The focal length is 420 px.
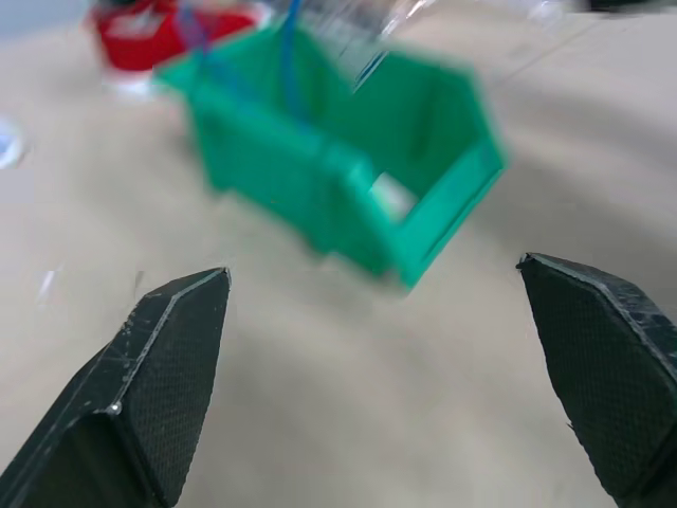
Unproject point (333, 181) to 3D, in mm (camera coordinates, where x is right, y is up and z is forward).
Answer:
(-2, 35, 201)

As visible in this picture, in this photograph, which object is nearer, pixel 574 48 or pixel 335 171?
pixel 335 171

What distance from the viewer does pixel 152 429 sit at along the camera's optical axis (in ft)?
0.20

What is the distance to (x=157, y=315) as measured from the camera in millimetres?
69

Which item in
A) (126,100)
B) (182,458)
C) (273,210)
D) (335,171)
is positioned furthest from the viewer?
(126,100)

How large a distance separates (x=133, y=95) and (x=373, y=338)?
0.32 meters

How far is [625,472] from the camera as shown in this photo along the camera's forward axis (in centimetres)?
6.5

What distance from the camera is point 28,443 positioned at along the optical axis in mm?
53

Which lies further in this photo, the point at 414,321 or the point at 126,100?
the point at 126,100

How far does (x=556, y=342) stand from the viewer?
85 mm

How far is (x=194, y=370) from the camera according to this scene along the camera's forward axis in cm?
7.8

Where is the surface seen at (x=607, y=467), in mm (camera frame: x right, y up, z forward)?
(45, -36, 69)

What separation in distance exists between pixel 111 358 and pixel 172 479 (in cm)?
2.4

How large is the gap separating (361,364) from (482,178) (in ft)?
0.43

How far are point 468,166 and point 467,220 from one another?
34mm

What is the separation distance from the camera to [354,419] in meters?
0.17

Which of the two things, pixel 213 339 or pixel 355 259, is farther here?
pixel 355 259

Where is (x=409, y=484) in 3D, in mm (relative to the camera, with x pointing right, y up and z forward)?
(26, -84, 151)

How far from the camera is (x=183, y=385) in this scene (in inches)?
2.86

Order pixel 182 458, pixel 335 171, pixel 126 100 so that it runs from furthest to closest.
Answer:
pixel 126 100 > pixel 335 171 > pixel 182 458

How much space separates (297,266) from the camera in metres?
0.23

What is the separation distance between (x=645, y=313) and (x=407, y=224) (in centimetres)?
14.2

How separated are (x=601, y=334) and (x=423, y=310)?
0.14m
